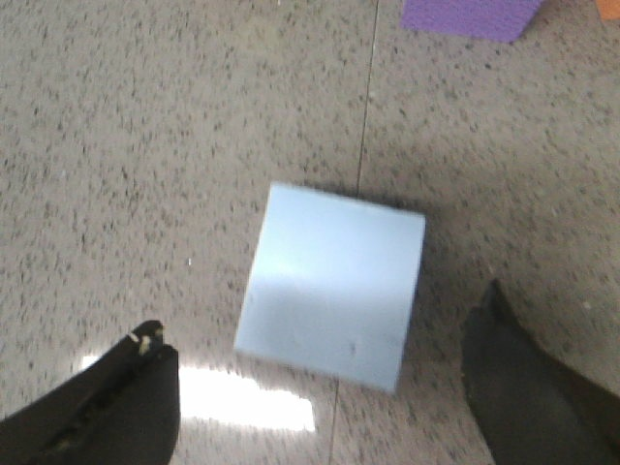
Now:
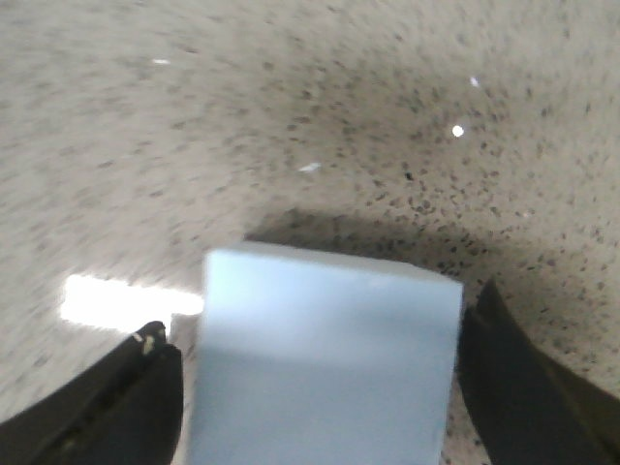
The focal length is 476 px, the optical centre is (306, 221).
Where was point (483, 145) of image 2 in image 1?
[175, 153]
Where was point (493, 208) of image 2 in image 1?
[183, 194]
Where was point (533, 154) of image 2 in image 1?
[208, 156]
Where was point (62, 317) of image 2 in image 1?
out of view
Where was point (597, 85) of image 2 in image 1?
[249, 107]
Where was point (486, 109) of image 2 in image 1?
[176, 129]
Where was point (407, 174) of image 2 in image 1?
[123, 176]
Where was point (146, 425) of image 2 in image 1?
on the gripper
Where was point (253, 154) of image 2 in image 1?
[20, 170]
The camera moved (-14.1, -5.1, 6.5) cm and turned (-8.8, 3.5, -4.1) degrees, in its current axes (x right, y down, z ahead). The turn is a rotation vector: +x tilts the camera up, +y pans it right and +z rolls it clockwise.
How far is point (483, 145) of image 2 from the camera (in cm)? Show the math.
Match in image 1: (175, 153)
Lens distortion: small
Without the rotation = (175, 153) rotated by (8.8, -3.5, 4.1) degrees = (146, 63)
Disparity in x = 146 − 483 = -337 px
Pixels from centre = 146 − 306 = -160 px
Depth = (focal length × move right − pixels from centre × move ahead) ÷ disparity = (476 × (-14.1) − (-160) × 6.5) ÷ (-337) = (-6711.6 − (-1040)) ÷ (-337) = -5671.6 ÷ (-337) = 16.8 cm
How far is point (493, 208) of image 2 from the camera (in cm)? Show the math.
Match in image 1: (183, 194)
Lens distortion: small
Without the rotation = (183, 194) rotated by (8.8, -3.5, 4.1) degrees = (153, 108)
Disparity in x = 153 − 493 = -340 px
Pixels from centre = 153 − 306 = -153 px
Depth = (focal length × move right − pixels from centre × move ahead) ÷ disparity = (476 × (-14.1) − (-153) × 6.5) ÷ (-340) = (-6711.6 − (-994.5)) ÷ (-340) = -5717.1 ÷ (-340) = 16.8 cm
